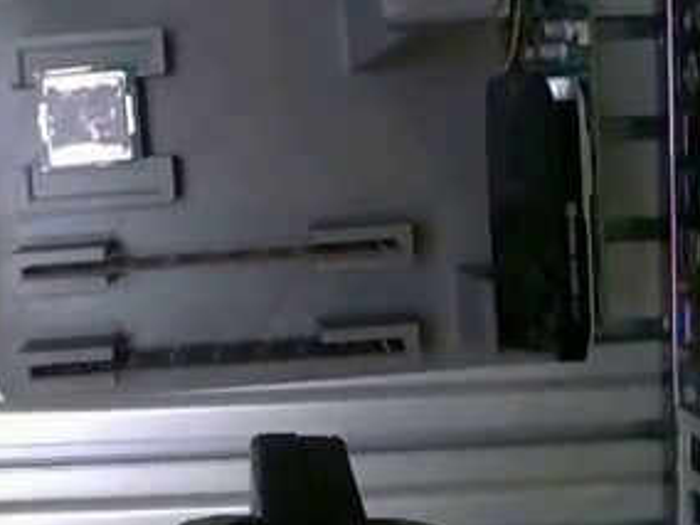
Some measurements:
<question>If I'm looking through this camera, how far away is the ram at [218, 348]? Use millimeters. Roughly is fine. Don't use digits.</question>
<answer>three hundred seventy-two millimetres</answer>
<question>What's the distance to the gray holder at [230, 94] from the camera position? Use millimeters. Roughly is fine. Don't use digits.</question>
<answer>three hundred sixty millimetres</answer>
<question>Camera-to-point at [75, 205] range? Use millimeters. Roughly is fine. Don't use digits.</question>
<answer>three hundred fifty-two millimetres</answer>
<question>Can you see whether the point at [590, 139] or the point at [526, 435] is farther from the camera?</question>
<answer>the point at [526, 435]</answer>
<question>What is the distance between the camera and the point at [158, 218]? Use millimeters. Roughly is fine. Don't use digits.</question>
<answer>three hundred sixty-two millimetres</answer>
<question>Can you tell how far the point at [343, 8] is from the camera? Use millimeters. Roughly is fine. Don't use digits.</question>
<answer>three hundred sixty-one millimetres</answer>
